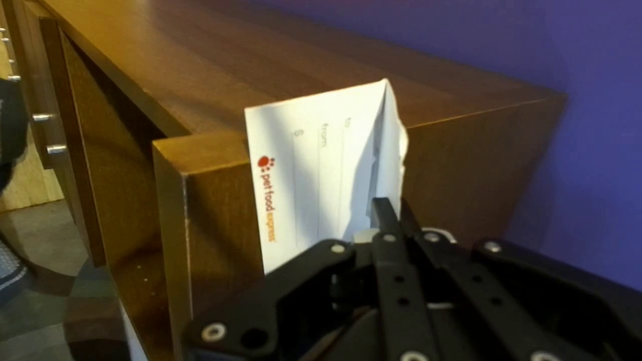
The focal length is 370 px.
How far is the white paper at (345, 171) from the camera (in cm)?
15.6
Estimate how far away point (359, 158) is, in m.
0.167
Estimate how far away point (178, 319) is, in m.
0.193
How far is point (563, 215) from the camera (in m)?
0.426
